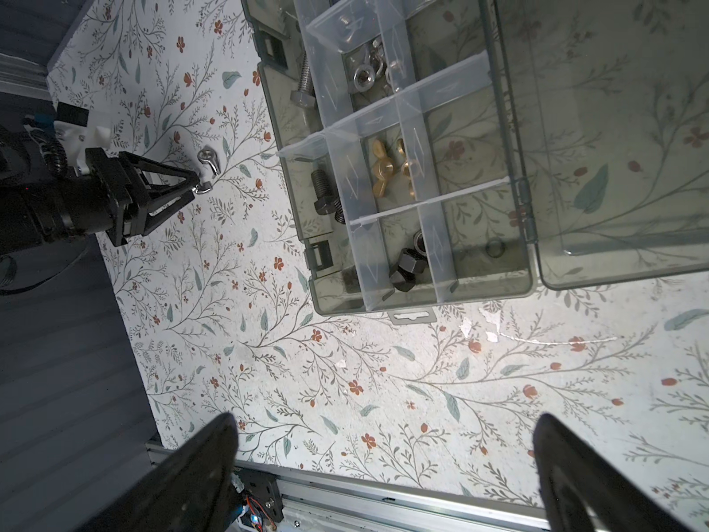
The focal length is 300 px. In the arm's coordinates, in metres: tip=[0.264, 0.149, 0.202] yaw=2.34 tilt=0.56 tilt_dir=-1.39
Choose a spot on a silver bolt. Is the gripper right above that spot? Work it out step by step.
Silver bolt: pixel (303, 85)
Where the gripper would land: (475, 300)
Error right in the picture ≈ -0.175 m
Error up in the picture ≈ 0.173 m
Picture right, in the arm's axes = (cos(yaw), sin(yaw)) = (cos(2.34), sin(2.34)) = (-0.696, 0.718)
Picture up, in the arm's axes = (-sin(yaw), cos(yaw)) = (-0.718, -0.696)
Move = error right × picture right + error up × picture up = -0.175 × (-0.696, 0.718) + 0.173 × (-0.718, -0.696) = (-0.002, -0.246) m
New position = tip + move = (0.264, 0.149) + (-0.002, -0.246) = (0.262, -0.097) m
Distance to move = √((-0.002)² + (-0.246)²) = 0.246 m
Lined up (within 0.02 m)? 0.246 ≥ 0.02, so no
